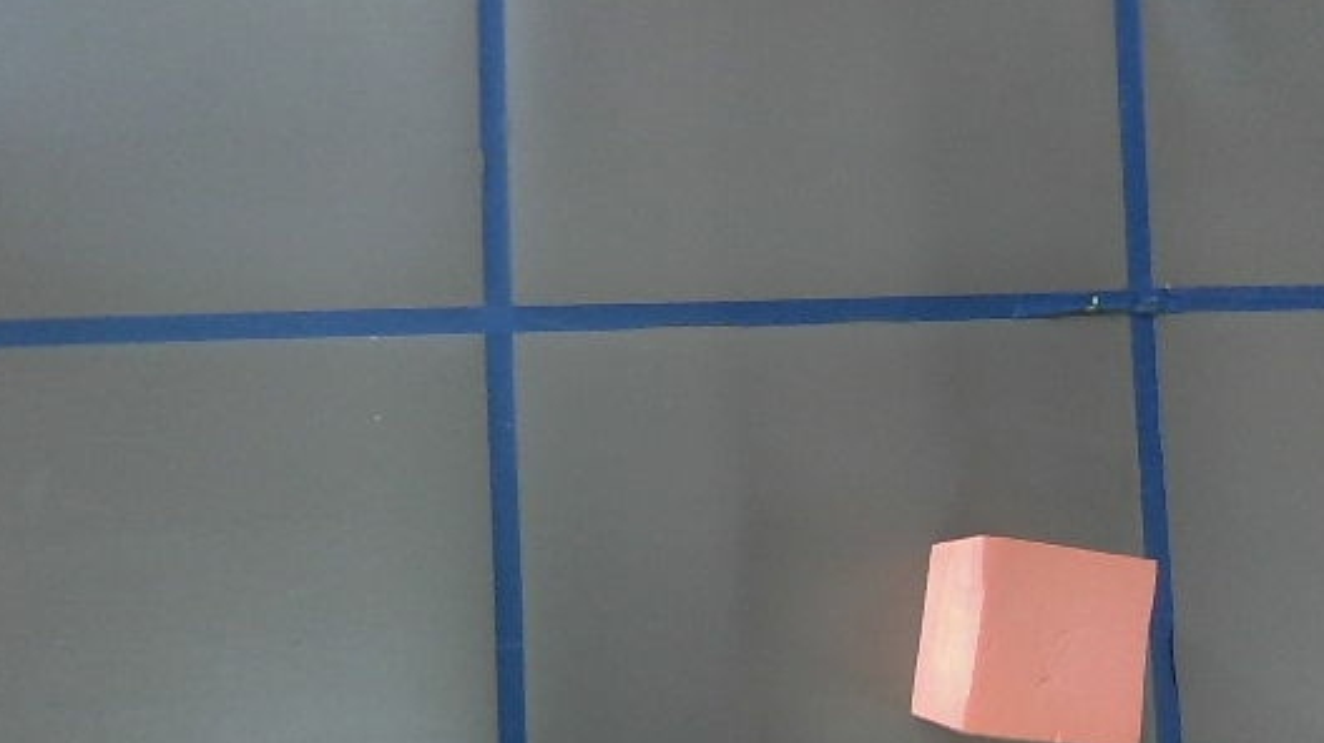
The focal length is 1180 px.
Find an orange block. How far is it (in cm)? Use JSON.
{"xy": [1036, 628], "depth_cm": 37.0}
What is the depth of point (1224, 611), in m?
0.441
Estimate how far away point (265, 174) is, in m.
0.420
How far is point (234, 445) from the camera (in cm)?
41.0
